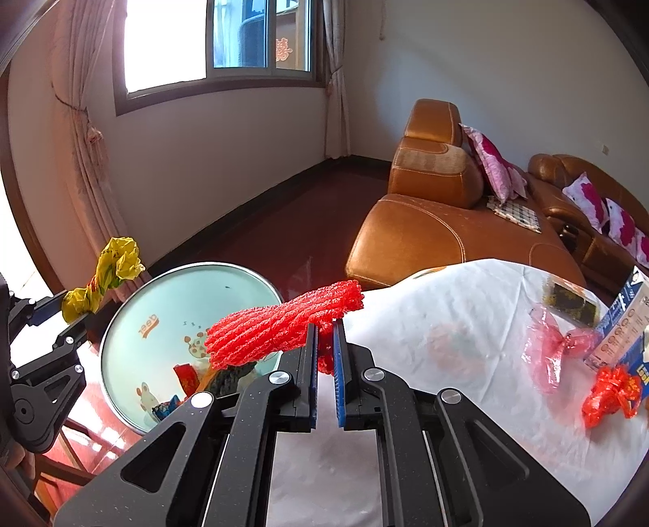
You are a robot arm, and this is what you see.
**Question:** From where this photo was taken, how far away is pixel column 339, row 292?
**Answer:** 12.8 cm

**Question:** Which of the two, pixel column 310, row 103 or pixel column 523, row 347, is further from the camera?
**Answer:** Pixel column 310, row 103

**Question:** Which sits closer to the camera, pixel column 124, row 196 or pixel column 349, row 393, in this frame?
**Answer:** Pixel column 349, row 393

